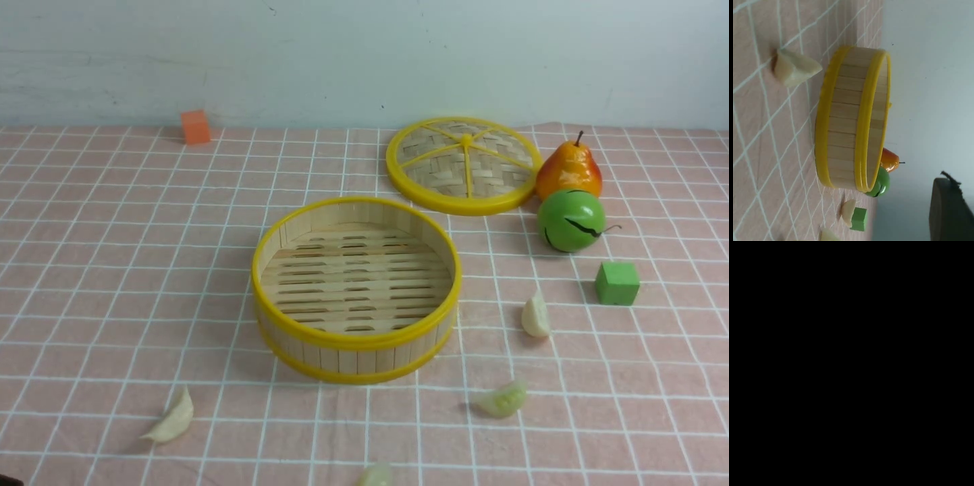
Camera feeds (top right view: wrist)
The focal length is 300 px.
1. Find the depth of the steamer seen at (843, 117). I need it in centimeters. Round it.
39 centimeters
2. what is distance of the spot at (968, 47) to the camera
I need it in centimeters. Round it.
75 centimeters
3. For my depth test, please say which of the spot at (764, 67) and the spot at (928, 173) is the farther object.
the spot at (928, 173)
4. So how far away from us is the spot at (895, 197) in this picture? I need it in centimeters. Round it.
105 centimeters
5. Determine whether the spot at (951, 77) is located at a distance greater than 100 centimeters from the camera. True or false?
false
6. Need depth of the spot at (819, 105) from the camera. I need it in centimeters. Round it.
40 centimeters
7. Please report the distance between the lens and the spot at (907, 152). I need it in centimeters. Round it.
94 centimeters
